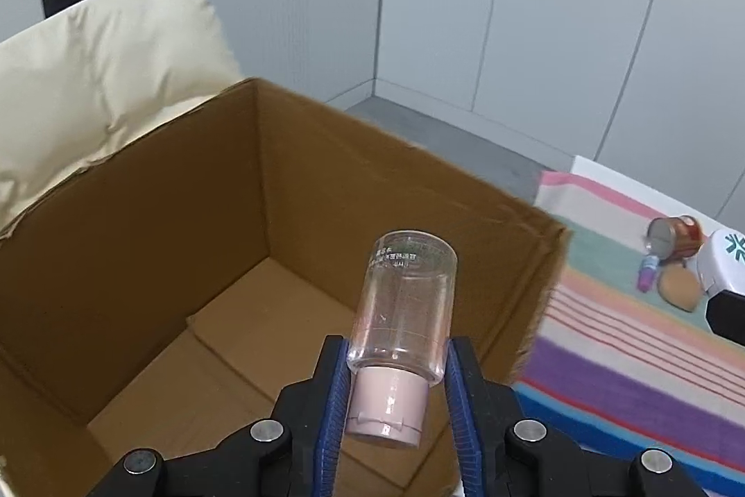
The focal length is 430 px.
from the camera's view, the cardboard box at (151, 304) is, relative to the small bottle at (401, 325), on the left.
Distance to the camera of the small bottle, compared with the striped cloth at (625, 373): closer.
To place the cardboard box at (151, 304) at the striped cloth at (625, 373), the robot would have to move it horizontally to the right in the image.
